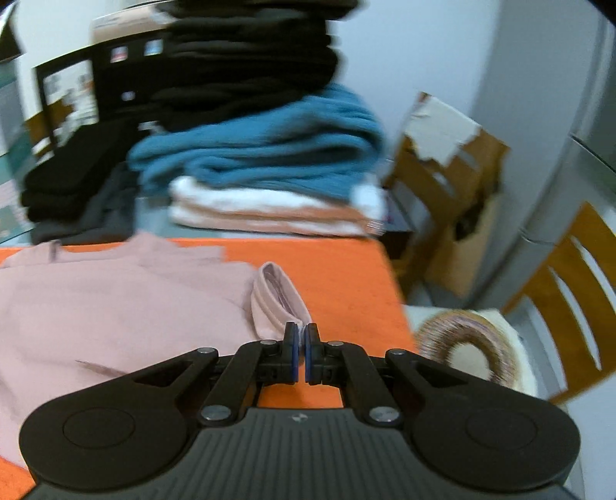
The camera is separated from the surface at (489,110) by 81 cm.
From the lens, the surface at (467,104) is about 88 cm away.
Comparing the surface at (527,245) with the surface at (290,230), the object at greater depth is the surface at (527,245).
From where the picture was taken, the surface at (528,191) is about 71 cm away.
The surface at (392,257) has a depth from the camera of 87 cm.
